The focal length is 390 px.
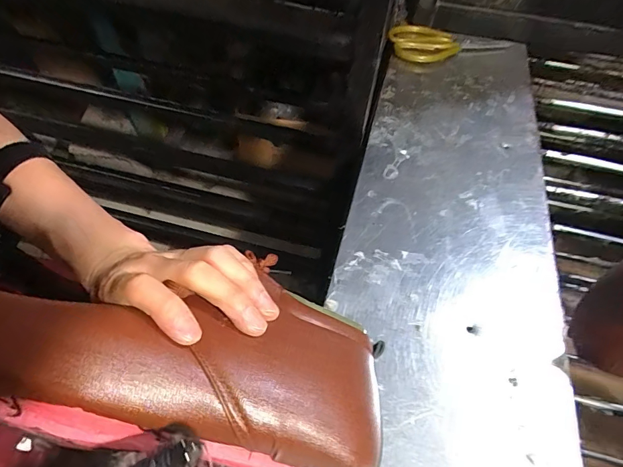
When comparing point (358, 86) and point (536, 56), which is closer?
point (358, 86)

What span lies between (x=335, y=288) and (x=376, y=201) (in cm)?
12.1

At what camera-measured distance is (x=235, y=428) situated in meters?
0.204

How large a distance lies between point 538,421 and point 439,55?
529mm

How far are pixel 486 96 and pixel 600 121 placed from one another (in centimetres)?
18.4

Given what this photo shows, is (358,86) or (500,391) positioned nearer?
(500,391)

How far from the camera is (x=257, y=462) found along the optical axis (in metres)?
0.224

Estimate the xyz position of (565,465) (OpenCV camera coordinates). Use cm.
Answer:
(18.4, 16.9, 28.6)

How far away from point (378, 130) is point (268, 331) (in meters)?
0.348

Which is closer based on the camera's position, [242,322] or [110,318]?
[110,318]

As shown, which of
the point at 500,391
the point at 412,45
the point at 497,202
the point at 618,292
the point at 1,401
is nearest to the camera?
the point at 1,401

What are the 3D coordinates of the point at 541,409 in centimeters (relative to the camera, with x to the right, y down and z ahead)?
(18.0, 13.8, 30.9)

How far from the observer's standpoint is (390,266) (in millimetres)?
386

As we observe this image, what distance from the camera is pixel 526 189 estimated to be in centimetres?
45.2

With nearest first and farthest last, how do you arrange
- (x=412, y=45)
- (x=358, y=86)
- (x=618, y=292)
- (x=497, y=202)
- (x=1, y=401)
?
(x=1, y=401)
(x=618, y=292)
(x=497, y=202)
(x=358, y=86)
(x=412, y=45)

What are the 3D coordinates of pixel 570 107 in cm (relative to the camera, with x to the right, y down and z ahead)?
(39.8, -19.4, 60.5)

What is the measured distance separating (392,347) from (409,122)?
0.312 meters

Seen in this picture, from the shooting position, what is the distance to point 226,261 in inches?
10.44

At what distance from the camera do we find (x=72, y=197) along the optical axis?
347mm

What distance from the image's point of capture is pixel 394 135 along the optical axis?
50.7cm

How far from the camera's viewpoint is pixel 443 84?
0.571 meters

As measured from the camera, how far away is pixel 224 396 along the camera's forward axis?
20.5 cm

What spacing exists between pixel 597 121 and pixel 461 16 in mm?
264
